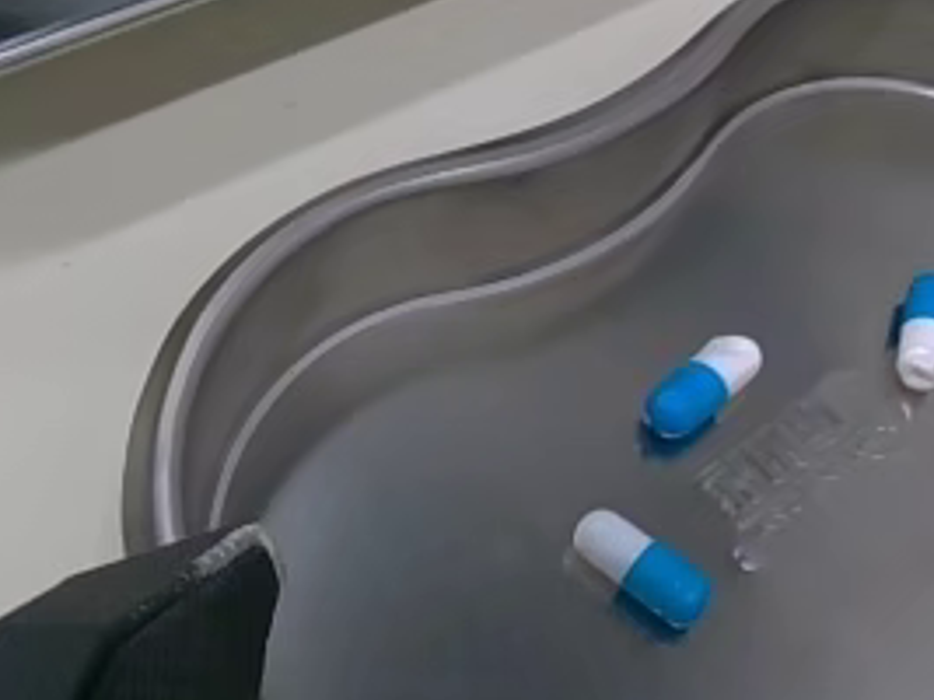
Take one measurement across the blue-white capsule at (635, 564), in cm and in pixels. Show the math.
Real size ~ 1.9 cm
Endpoints: (578, 524), (701, 610)
Size in the image = sqrt((701 - 578)**2 + (610 - 524)**2) = 150 px
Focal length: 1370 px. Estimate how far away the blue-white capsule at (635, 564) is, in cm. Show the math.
Depth = focal length * real size / size in the image = 1370 * 1.9 / 150 = 17.4 cm
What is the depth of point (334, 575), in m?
0.168
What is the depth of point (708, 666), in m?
0.175
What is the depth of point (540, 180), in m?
0.180
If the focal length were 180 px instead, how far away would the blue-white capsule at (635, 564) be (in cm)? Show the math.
Depth = focal length * real size / size in the image = 180 * 1.9 / 150 = 2.3 cm
